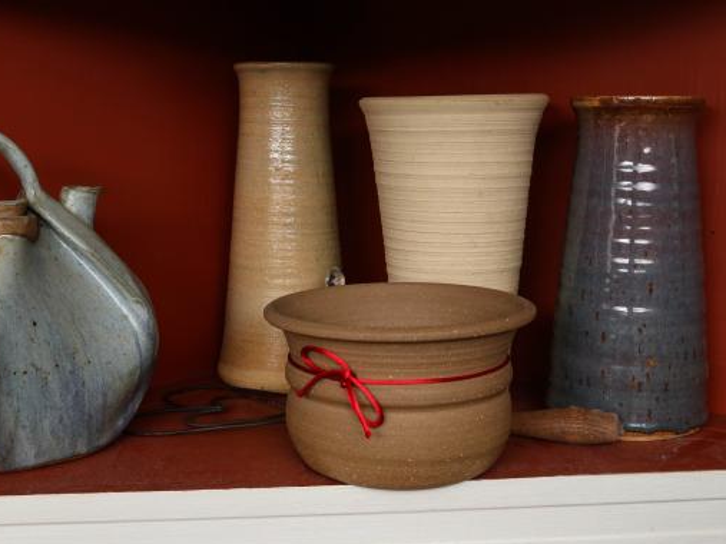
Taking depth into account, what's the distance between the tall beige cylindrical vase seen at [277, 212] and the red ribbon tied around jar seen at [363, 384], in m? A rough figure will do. 0.26
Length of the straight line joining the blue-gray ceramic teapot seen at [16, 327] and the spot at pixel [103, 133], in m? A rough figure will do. 0.24
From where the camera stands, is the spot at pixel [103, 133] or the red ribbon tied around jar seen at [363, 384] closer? red ribbon tied around jar seen at [363, 384]
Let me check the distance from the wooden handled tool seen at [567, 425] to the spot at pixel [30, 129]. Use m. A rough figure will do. 0.46
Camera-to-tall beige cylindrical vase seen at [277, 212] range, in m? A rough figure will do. 1.28
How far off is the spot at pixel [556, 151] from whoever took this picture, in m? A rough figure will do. 1.30
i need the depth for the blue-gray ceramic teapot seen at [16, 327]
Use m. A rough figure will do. 1.08
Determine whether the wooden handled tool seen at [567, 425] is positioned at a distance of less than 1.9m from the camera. yes
